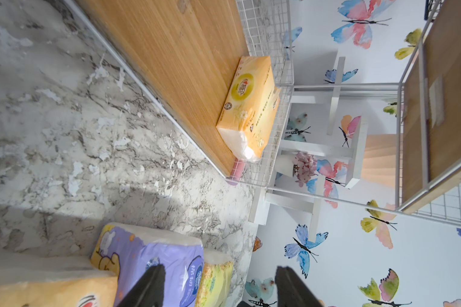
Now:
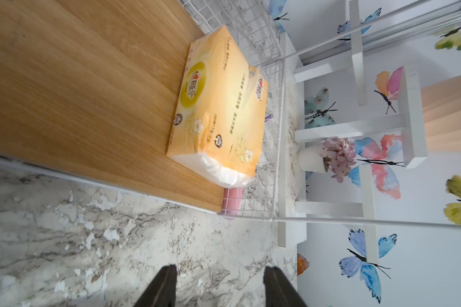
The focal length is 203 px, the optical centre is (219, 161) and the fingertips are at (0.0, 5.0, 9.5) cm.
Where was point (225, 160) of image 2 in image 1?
[249, 141]
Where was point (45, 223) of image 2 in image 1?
[159, 144]
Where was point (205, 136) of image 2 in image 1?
[247, 122]
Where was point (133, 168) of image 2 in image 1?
[201, 128]
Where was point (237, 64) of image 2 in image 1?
[270, 83]
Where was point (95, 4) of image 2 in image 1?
[209, 21]
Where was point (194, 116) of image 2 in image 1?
[242, 108]
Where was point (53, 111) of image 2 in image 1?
[182, 81]
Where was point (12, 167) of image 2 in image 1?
[157, 106]
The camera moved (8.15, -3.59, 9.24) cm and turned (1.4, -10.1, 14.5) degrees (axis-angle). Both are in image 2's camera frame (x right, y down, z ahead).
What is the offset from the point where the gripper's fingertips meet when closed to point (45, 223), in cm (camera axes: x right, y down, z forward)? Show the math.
Same point in image 1: (159, 144)
Lens distortion: small
Without the rotation = (159, 144) rotated by (-1.4, 10.1, -14.5) degrees = (194, 160)
Parallax in x = 194 - 45 = 149 px
Pixels from centre = 194 - 219 = -25 px
Depth = (focal length · move right - pixels from centre · move ahead) / parallax = (203 · 8.15 - (-25) · 9.24) / 149 = (1654.45 - (-231)) / 149 = 1885.45 / 149 = 12.7 cm
Right of the camera ≈ -11.0 cm
Down from the camera ≈ 3.6 cm
From the fingertips = (right, down, depth) - fingertips = (-11.0, 3.6, 12.7) - (0.0, 5.0, 9.5) = (-11.0, -1.4, 3.2) cm
Between the fingers? no
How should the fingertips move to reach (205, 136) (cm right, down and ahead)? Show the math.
Same point in image 1: (247, 122)
Lens distortion: small
Without the rotation = (247, 122) rotated by (-1.4, 10.1, -14.5) degrees = (274, 115)
Parallax in x = 274 - 205 = 69 px
Pixels from centre = 274 - 219 = 55 px
Depth = (focal length · move right - pixels from centre · move ahead) / parallax = (203 · 8.15 - 55 · 9.24) / 69 = (1654.45 - 508.2) / 69 = 1146.25 / 69 = 16.6 cm
Right of the camera = (x - centre x) · depth / focal length = (205 - 219) · 16.6 / 203 = -1.1 cm
Down from the camera = (y - centre y) · depth / focal length = (136 - 161) · 16.6 / 203 = -2.0 cm
From the fingertips = (right, down, depth) - fingertips = (-1.1, -2.0, 16.6) - (0.0, 5.0, 9.5) = (-1.1, -7.0, 7.1) cm
Between the fingers? no
